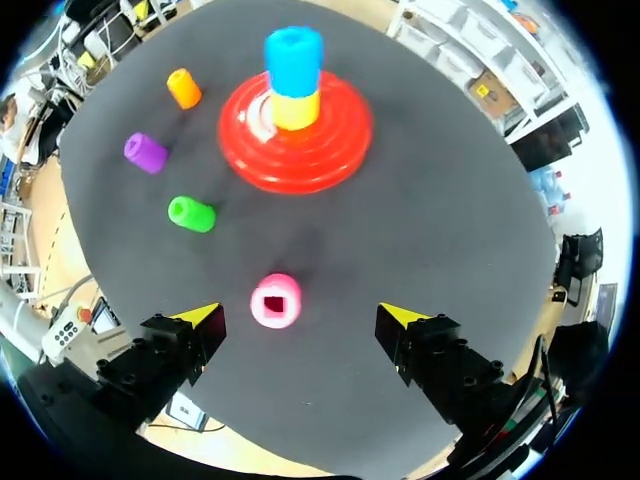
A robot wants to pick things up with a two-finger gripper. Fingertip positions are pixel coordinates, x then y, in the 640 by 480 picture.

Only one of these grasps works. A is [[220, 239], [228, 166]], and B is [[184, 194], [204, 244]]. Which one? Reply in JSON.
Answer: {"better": "B", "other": "misses"}

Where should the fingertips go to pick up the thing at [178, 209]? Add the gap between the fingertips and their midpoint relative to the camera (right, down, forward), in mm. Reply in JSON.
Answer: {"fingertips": [[188, 239], [205, 193]], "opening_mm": 47, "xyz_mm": [-106, -16, 181]}

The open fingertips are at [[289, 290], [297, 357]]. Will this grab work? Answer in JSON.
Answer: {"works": false, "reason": "finger_hits_object"}

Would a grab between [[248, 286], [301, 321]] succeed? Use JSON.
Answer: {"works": true}

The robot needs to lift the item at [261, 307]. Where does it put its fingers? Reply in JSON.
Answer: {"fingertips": [[250, 280], [309, 311]]}

